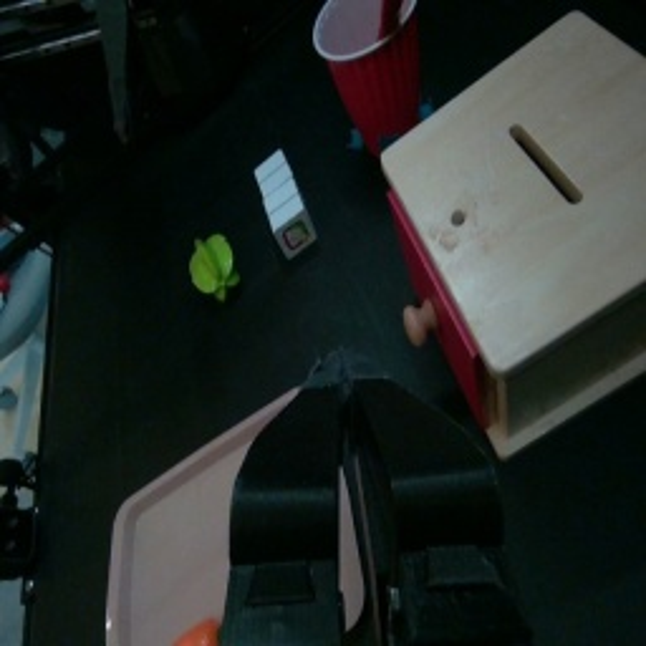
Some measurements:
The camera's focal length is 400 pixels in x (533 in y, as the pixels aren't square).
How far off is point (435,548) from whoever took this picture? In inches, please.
Roughly 2.8 in from the viewpoint.

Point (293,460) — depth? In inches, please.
Looks like 3.2 in.

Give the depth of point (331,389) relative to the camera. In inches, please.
Looks like 4.4 in.

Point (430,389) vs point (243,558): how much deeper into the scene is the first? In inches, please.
by 9.2 in

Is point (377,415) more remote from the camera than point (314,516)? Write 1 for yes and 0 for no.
1

